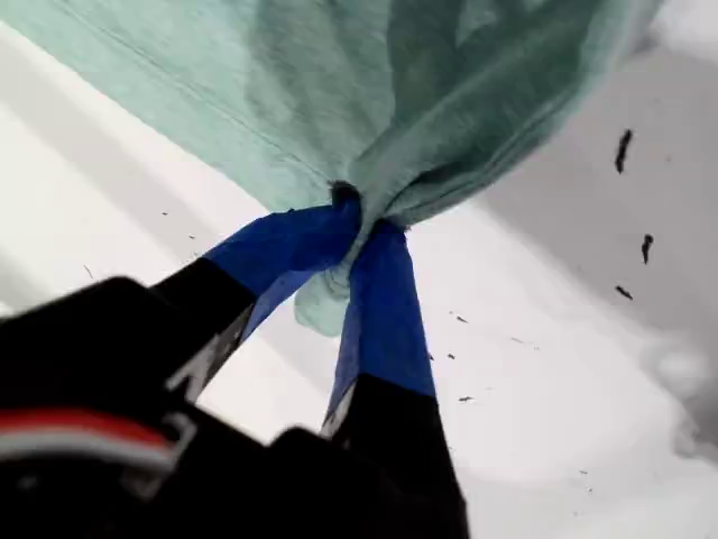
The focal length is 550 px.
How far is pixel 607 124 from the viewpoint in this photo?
0.15 meters

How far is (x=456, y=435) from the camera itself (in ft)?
0.81

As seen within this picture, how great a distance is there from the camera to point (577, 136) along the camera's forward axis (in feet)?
0.50

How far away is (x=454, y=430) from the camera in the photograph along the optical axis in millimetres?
245
